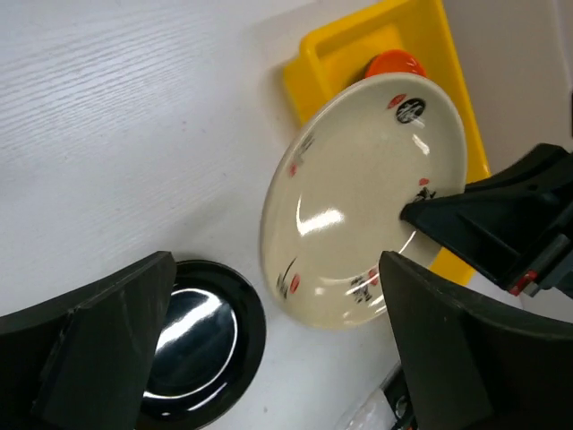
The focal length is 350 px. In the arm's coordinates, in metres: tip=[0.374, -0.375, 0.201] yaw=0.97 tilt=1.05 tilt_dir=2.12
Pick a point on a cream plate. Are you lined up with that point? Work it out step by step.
Cream plate: pixel (382, 148)
Going straight down, the gripper lands at: (257, 255)
Offset right in the picture: about 0.079 m
Offset up in the picture: about 0.059 m
Picture right, in the arm's axes = (cos(yaw), sin(yaw)) = (cos(0.97), sin(0.97)) = (0.565, 0.825)
Picture up, in the arm's axes = (-sin(yaw), cos(yaw)) = (-0.825, 0.565)
Move = offset right * picture right + offset up * picture up = 0.079 * (0.565, 0.825) + 0.059 * (-0.825, 0.565) = (-0.004, 0.099) m
Goal = tip + move = (0.374, -0.375) + (-0.004, 0.099) = (0.370, -0.276) m
Distance to move = sqrt((-0.004)^2 + 0.099^2) = 0.099 m
Lined up (within 0.02 m)? 0.099 >= 0.02, so no
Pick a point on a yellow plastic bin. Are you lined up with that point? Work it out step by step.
Yellow plastic bin: pixel (337, 51)
Going straight down, the gripper lands at: (257, 255)
Offset right in the picture: about 0.198 m
Offset up in the picture: about 0.219 m
Picture right, in the arm's axes = (cos(yaw), sin(yaw)) = (cos(0.97), sin(0.97)) = (0.565, 0.825)
Picture up, in the arm's axes = (-sin(yaw), cos(yaw)) = (-0.825, 0.565)
Move = offset right * picture right + offset up * picture up = 0.198 * (0.565, 0.825) + 0.219 * (-0.825, 0.565) = (-0.069, 0.287) m
Goal = tip + move = (0.374, -0.375) + (-0.069, 0.287) = (0.305, -0.088) m
Distance to move = sqrt((-0.069)^2 + 0.287^2) = 0.295 m
Lined up (within 0.02 m)? 0.295 >= 0.02, so no
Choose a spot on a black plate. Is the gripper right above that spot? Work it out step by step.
Black plate: pixel (211, 339)
Going straight down, the gripper lands at: (257, 255)
Offset right in the picture: about 0.045 m (measured in the arm's xy plane; from this camera angle, the point appears left of the landing spot)
Offset up in the picture: about -0.089 m
Picture right, in the arm's axes = (cos(yaw), sin(yaw)) = (cos(0.97), sin(0.97)) = (0.565, 0.825)
Picture up, in the arm's axes = (-sin(yaw), cos(yaw)) = (-0.825, 0.565)
Move = offset right * picture right + offset up * picture up = 0.045 * (0.565, 0.825) + (-0.089) * (-0.825, 0.565) = (0.099, -0.013) m
Goal = tip + move = (0.374, -0.375) + (0.099, -0.013) = (0.473, -0.388) m
Distance to move = sqrt(0.099^2 + (-0.013)^2) = 0.100 m
Lined up (within 0.02 m)? 0.100 >= 0.02, so no
